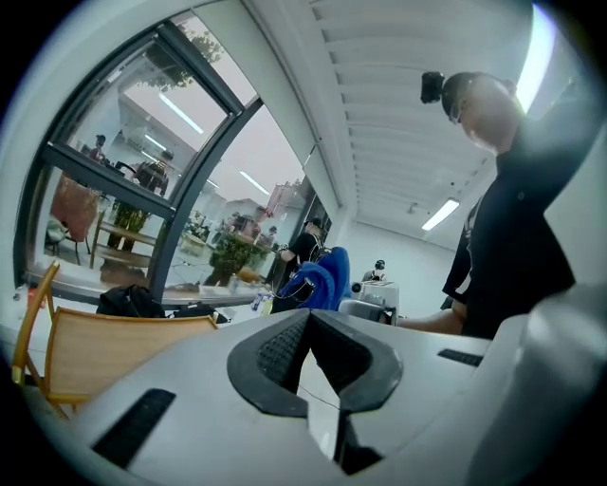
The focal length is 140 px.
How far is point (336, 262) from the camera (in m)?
0.14
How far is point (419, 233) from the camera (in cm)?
294.1
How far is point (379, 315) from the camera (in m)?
0.16
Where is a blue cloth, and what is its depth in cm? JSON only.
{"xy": [329, 275], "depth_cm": 14.1}
